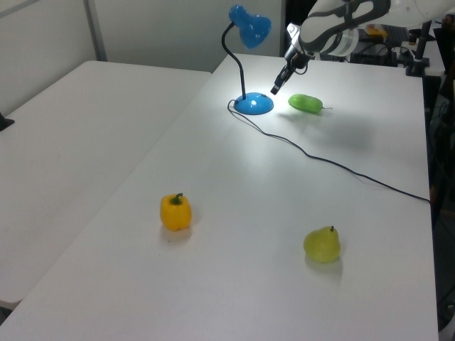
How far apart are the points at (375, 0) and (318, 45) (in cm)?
18.0
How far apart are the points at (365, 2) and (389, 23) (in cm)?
7.7
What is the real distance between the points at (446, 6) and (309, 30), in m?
0.324
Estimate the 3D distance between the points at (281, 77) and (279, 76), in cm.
0.9
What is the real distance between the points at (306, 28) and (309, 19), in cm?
2.6
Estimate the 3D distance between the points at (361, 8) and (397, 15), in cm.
8.6
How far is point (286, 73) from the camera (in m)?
1.354
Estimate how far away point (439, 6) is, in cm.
97.0
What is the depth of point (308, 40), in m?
1.155
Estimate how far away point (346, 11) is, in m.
1.079
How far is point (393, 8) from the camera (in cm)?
101.9
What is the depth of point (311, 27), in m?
1.143
